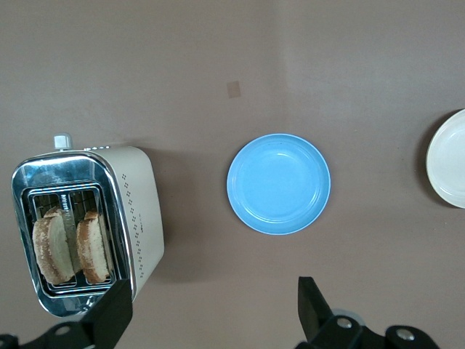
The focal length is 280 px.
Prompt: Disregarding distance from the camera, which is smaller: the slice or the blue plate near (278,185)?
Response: The slice.

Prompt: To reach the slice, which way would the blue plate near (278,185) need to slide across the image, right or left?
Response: Left.

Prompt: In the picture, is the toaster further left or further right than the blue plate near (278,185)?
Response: Left.

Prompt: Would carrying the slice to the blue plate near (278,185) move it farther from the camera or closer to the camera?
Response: Farther.

